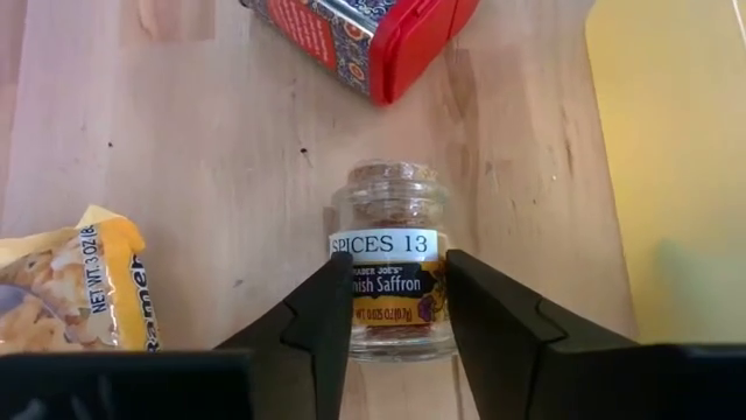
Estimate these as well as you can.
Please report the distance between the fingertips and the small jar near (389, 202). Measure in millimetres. 21 millimetres
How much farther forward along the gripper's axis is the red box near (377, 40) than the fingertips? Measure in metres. 0.023 metres
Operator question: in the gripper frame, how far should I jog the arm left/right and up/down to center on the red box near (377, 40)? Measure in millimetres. 8 millimetres to the left / 62 millimetres up
